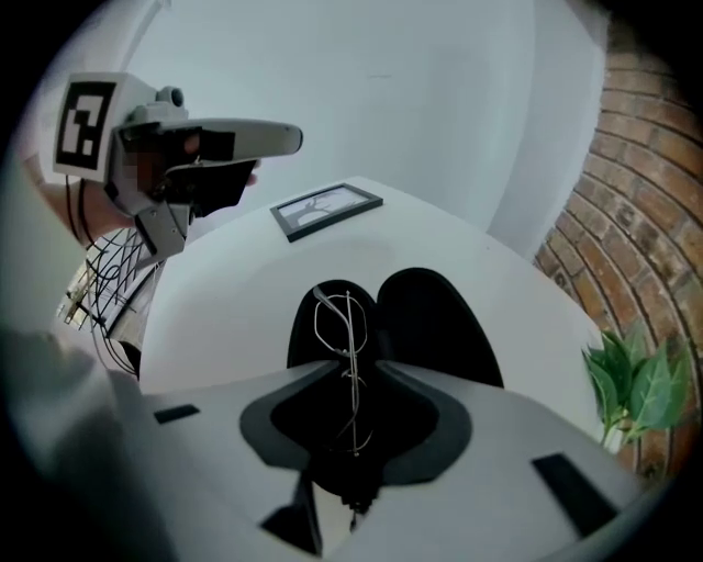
[INFO] distance camera to the spot at pixel (252, 222): 0.328 m
[INFO] measured depth of the spot at pixel (400, 232): 0.260 m
[INFO] distant one of the spot at pixel (247, 199), the spot at pixel (473, 303): the spot at pixel (247, 199)
[INFO] the spot at pixel (275, 215) depth estimate: 0.313 m
